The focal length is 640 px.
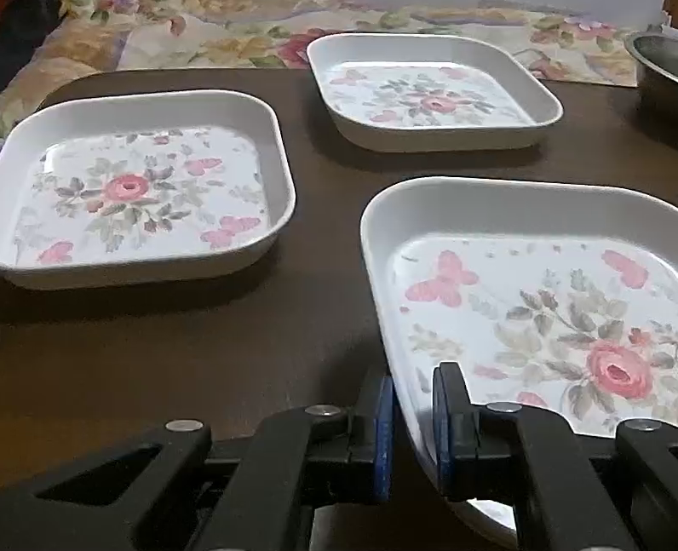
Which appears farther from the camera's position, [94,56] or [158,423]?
[94,56]

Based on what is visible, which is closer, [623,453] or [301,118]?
[623,453]

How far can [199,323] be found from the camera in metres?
0.245

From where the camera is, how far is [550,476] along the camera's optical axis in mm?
79

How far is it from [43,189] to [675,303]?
298mm

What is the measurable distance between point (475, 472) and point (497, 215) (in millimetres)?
144

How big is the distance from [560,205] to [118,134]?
25.0 centimetres

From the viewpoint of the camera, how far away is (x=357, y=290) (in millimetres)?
263

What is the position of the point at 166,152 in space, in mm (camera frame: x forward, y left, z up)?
(335, 95, 65)

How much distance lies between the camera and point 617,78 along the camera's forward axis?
1209 mm

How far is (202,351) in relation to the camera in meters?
0.234

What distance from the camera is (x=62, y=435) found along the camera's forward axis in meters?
0.200

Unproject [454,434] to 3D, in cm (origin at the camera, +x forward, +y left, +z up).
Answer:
(10.9, -2.0, -2.8)

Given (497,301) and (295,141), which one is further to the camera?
(295,141)

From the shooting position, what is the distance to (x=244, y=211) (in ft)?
0.986

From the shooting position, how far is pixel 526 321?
199 millimetres

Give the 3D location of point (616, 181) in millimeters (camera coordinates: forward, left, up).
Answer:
(344, -161, 54)

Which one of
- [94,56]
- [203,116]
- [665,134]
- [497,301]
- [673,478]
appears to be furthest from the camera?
[94,56]

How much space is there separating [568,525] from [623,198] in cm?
19.4

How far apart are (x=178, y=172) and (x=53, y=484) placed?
259 mm

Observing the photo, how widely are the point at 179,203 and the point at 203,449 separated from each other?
0.726ft

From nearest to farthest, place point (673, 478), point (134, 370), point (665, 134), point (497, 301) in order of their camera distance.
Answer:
point (673, 478) → point (497, 301) → point (134, 370) → point (665, 134)

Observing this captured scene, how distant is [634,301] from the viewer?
21.1cm
